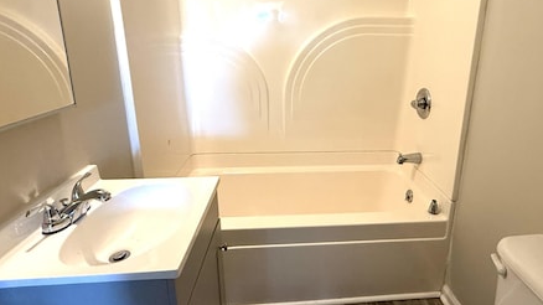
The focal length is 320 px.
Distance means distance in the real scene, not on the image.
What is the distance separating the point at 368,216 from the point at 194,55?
146 cm

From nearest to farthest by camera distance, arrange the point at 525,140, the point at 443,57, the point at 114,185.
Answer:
the point at 525,140, the point at 114,185, the point at 443,57

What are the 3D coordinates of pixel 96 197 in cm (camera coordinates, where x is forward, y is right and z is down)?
(115, -56, 14)

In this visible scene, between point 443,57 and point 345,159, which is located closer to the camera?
point 443,57

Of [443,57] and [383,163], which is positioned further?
[383,163]

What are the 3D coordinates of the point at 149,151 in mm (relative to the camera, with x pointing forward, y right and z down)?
(1652, -574, -12)

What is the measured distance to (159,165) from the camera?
1767 millimetres

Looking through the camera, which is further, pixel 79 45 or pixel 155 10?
pixel 155 10

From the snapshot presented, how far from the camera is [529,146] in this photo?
1.03m

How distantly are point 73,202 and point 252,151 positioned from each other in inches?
52.4

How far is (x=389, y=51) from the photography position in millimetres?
2040

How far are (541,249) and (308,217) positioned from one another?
0.99 metres

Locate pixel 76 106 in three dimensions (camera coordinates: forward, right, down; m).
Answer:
(1.20, -0.66, -0.17)

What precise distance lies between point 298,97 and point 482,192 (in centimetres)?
128

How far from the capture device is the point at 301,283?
5.58 feet

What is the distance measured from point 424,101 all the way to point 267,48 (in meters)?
1.06

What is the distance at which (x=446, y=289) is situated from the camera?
1.68 meters

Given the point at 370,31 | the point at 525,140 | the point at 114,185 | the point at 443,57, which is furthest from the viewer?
the point at 370,31

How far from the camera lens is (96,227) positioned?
1.14 metres

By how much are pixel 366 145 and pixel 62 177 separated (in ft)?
5.86

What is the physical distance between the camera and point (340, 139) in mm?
2284

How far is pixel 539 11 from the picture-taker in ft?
3.09

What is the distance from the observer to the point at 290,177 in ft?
7.53
